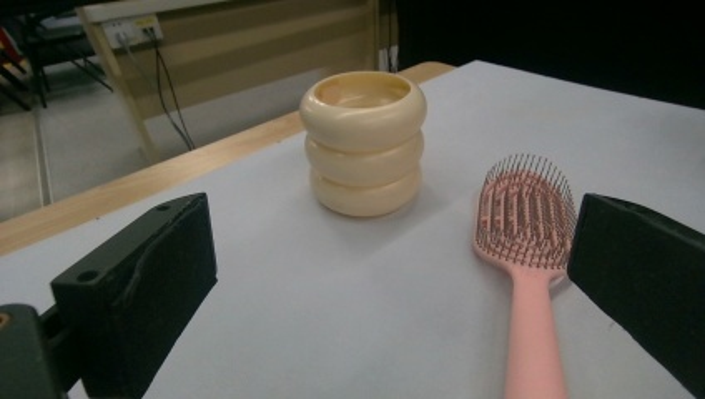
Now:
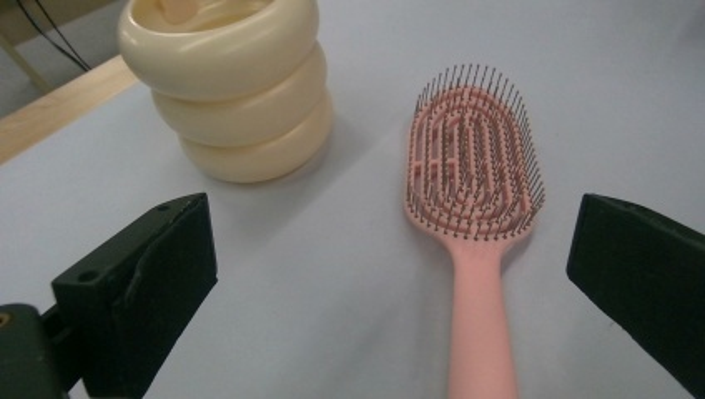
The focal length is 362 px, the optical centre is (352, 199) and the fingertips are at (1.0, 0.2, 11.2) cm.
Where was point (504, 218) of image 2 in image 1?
[551, 257]
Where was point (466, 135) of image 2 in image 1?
[523, 203]
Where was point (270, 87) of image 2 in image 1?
[387, 150]
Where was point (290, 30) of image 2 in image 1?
[405, 118]
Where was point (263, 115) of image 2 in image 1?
[379, 167]
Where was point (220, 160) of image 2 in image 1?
[339, 195]
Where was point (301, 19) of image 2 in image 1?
[414, 113]
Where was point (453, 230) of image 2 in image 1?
[512, 259]
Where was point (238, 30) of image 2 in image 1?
[374, 111]
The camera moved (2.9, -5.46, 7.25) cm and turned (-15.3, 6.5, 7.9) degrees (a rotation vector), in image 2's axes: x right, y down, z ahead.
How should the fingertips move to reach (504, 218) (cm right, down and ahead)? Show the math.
Same point in image 1: (551, 257)
Lens distortion: small
With the camera's turn undone = (551, 257) rotated by (15.3, -6.5, -7.9) degrees = (500, 136)
Shift in y = 136 - 218 = -82 px
Pixels from centre = 136 - 199 = -63 px
Depth = (focal length × move down - pixels from centre × move ahead) / shift = (362 × (-5.46) - (-63) × 7.25) / (-82) = (-1976.52 - (-456.75)) / (-82) = -1519.77 / (-82) = 18.5 cm
Right of the camera = (x - centre x) × depth / focal length = (504 - 352) × 18.5 / 362 = 7.8 cm
Down from the camera = (y - centre y) × depth / focal length = (218 - 199) × 18.5 / 362 = 1.0 cm
Offset = (right, down, depth) - fingertips = (7.8, 1.0, 18.5) - (1.0, 0.2, 11.2) = (6.8, 0.8, 7.3) cm
Between the fingers? no
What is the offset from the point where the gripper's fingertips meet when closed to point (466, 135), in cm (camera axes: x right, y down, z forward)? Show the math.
Same point in image 1: (523, 203)
Lens distortion: small
With the camera's turn undone = (523, 203) rotated by (15.3, -6.5, -7.9) degrees = (473, 85)
Shift in y = 85 - 135 = -50 px
Pixels from centre = 85 - 199 = -114 px
Depth = (focal length × move down - pixels from centre × move ahead) / shift = (362 × (-5.46) - (-114) × 7.25) / (-50) = (-1976.52 - (-826.5)) / (-50) = -1150.02 / (-50) = 23.0 cm
Right of the camera = (x - centre x) × depth / focal length = (466 - 352) × 23.0 / 362 = 7.2 cm
Down from the camera = (y - centre y) × depth / focal length = (135 - 199) × 23.0 / 362 = -4.1 cm
Offset = (right, down, depth) - fingertips = (7.2, -4.1, 23.0) - (1.0, 0.2, 11.2) = (6.2, -4.3, 11.8) cm
Between the fingers? no
